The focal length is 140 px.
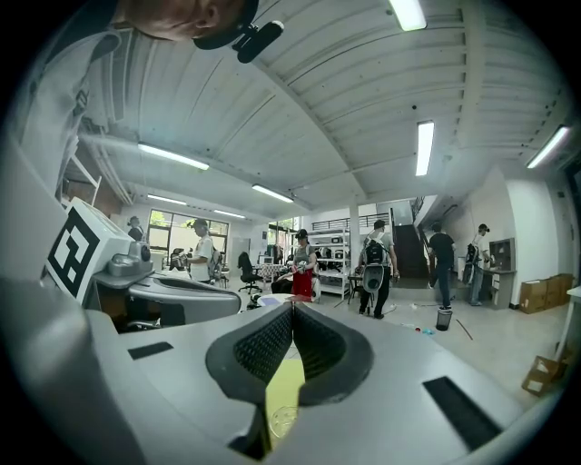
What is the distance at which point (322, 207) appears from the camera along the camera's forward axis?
183.27 inches

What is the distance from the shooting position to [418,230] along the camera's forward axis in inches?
208.21

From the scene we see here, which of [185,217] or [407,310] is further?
[185,217]

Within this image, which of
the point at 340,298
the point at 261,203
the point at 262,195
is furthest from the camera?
the point at 261,203

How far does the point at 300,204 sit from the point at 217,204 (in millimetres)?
2967

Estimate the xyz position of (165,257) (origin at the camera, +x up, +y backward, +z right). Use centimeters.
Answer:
(-97.6, -435.5, -512.0)

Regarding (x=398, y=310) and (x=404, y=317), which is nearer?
(x=404, y=317)

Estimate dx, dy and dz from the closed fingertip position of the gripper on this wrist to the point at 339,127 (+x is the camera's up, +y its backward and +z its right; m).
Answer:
(1.617, -1.571, 0.711)

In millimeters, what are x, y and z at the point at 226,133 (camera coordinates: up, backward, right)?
(1593, -1796, -1054)

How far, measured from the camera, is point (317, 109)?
1.422 meters

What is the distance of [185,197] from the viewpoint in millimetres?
3694

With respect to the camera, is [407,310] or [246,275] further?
[246,275]

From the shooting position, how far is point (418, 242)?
16.945 feet

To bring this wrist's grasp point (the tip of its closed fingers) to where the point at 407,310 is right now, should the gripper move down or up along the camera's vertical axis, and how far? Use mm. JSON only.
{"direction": "down", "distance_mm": 1548}

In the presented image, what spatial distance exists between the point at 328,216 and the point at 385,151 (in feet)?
17.200

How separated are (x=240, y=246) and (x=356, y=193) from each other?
482.9cm

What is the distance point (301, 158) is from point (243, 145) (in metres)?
1.096

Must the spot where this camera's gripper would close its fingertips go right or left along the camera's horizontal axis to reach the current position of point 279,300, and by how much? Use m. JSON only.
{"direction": "left", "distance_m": 0.125}

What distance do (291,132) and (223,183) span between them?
2340 mm

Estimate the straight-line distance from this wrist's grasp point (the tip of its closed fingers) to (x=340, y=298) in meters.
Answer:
3.929

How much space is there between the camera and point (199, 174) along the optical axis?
2.806 m

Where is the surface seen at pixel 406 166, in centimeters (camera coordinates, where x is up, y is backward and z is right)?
(141.3, -224.6, 241.0)

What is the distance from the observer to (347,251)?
3.870 m

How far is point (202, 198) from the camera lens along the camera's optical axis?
4.065m

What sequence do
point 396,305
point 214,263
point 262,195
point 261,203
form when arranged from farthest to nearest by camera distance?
point 261,203 → point 262,195 → point 396,305 → point 214,263

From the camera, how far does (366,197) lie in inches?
142.40

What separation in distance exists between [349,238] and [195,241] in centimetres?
598.3
